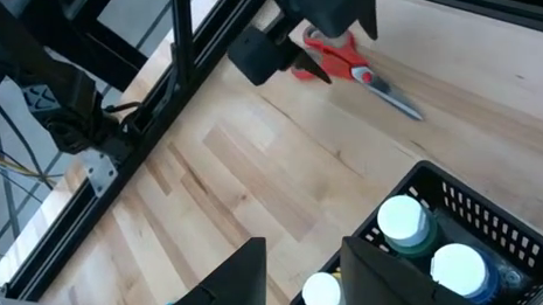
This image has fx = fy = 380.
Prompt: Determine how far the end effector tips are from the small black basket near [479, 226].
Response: approximately 22 cm

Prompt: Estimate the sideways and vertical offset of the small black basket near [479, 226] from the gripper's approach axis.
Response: 14 cm right; 7 cm down

